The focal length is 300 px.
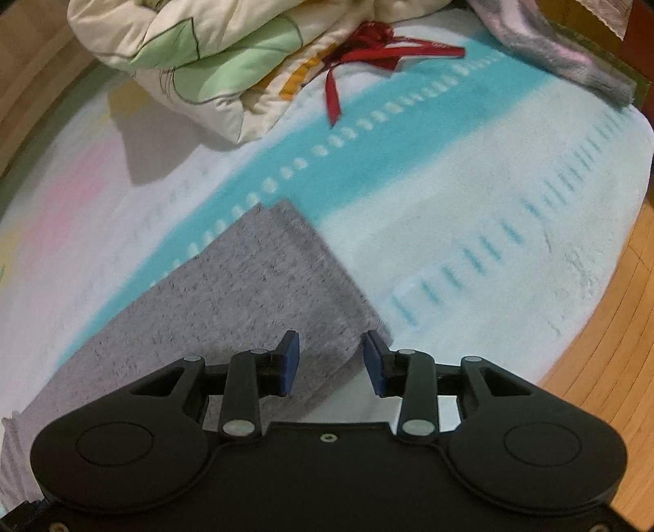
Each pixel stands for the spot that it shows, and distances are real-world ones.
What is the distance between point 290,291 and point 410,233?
0.090 m

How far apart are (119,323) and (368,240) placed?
23.5 cm

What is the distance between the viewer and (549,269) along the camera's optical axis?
171 mm

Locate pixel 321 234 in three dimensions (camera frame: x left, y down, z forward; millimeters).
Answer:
(9, -26, 216)

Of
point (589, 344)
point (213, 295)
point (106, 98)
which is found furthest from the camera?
point (106, 98)

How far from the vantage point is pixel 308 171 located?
0.237 m

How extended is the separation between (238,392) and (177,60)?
0.245m

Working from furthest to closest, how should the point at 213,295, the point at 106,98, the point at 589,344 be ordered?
the point at 106,98 > the point at 213,295 > the point at 589,344

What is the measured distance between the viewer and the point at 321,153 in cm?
24.0

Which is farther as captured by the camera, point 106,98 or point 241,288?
point 106,98

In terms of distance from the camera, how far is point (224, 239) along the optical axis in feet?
0.758

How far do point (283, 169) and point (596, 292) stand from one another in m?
0.262

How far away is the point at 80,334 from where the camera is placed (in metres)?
0.247

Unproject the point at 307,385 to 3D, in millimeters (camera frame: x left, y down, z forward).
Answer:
(17, 71, 181)

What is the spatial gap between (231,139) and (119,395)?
262mm

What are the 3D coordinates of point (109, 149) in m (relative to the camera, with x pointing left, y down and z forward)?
(0.366, -0.200, 0.370)

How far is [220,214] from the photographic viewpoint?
0.243 metres

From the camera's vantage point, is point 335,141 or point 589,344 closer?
point 589,344

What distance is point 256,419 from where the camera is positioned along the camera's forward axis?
0.060 m

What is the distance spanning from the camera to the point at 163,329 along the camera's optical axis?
0.715 ft

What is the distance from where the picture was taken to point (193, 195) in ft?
0.852

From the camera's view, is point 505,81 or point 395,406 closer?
point 395,406

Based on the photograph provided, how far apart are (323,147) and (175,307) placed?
0.179m
